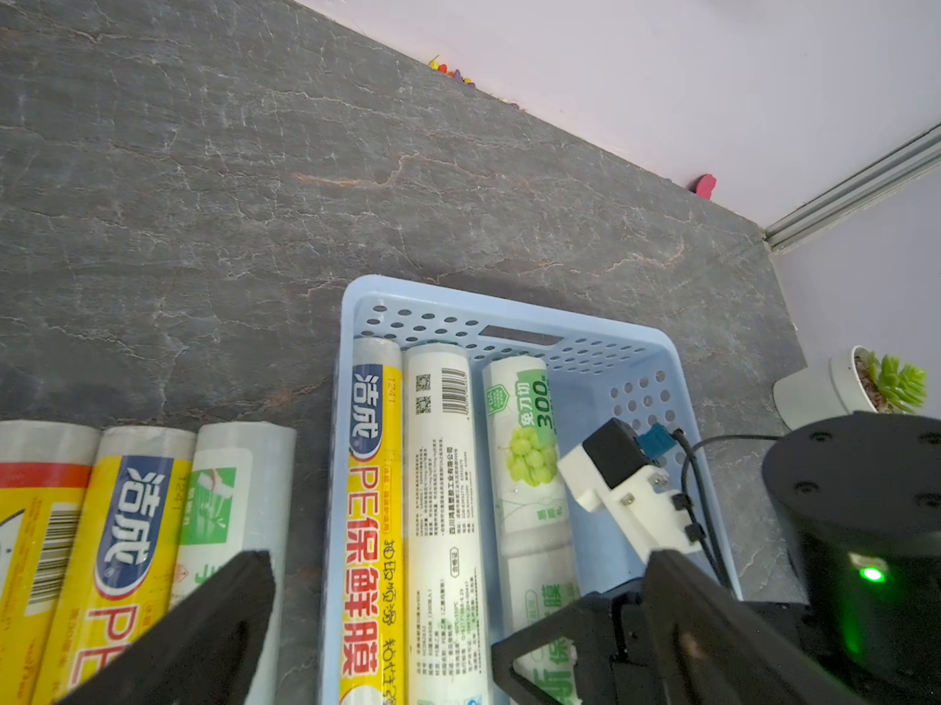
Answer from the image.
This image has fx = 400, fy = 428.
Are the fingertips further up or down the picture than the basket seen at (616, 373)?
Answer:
In the picture, the fingertips appear further down.
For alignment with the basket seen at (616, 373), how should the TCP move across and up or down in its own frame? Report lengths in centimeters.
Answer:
Move the gripper 14.7 centimeters right and 8.8 centimeters down.
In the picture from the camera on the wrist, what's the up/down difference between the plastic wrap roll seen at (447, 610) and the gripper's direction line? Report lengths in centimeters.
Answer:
I'd say 12.5 centimeters down.
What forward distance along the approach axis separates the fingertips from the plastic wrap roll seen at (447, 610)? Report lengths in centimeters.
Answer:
6.7 centimeters along the approach axis.
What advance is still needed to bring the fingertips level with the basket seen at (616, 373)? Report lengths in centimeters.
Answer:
23.9 centimeters or so.
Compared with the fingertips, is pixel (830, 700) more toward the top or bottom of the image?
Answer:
Pixel (830, 700) is closer to the bottom edge than the fingertips.
